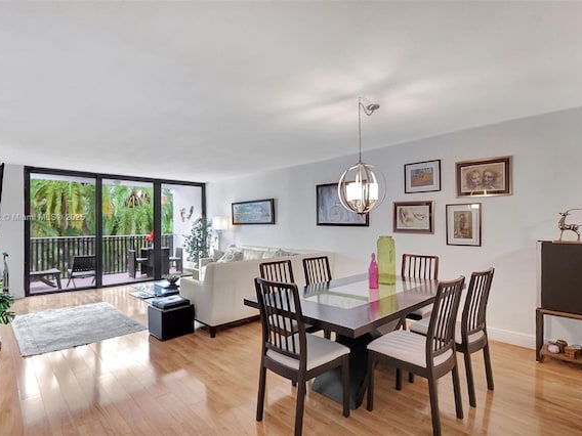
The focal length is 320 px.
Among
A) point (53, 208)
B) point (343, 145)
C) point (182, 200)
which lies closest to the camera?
point (343, 145)

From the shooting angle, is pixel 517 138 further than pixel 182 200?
No

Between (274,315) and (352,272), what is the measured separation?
9.86ft

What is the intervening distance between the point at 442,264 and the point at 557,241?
1190 millimetres

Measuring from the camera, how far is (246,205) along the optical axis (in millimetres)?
6884

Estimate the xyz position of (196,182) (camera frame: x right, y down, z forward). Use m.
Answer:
(-2.38, -0.88, 7.94)

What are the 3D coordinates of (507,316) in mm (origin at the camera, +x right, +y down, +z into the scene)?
(2348, 1075, 3549)

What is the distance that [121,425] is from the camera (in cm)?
211

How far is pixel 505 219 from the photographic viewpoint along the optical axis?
353 centimetres

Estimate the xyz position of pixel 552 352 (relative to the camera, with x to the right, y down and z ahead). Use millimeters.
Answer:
(2458, 1268, 3087)

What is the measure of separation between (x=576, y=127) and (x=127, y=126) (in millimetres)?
4494

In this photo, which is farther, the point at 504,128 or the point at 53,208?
the point at 53,208

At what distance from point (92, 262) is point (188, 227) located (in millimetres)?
2266

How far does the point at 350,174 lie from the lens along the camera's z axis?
504 cm

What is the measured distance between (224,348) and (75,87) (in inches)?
110

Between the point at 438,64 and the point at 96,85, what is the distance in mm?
2458

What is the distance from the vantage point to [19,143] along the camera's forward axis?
4010mm

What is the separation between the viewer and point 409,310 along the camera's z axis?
2272mm

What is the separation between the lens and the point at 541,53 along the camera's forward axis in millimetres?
2078

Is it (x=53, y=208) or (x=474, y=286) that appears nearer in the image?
(x=474, y=286)

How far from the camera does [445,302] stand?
6.70 feet

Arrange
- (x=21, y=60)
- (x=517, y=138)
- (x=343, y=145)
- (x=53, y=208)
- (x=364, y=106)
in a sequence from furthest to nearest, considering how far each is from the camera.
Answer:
(x=53, y=208) → (x=343, y=145) → (x=517, y=138) → (x=364, y=106) → (x=21, y=60)

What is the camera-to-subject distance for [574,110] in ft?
10.4
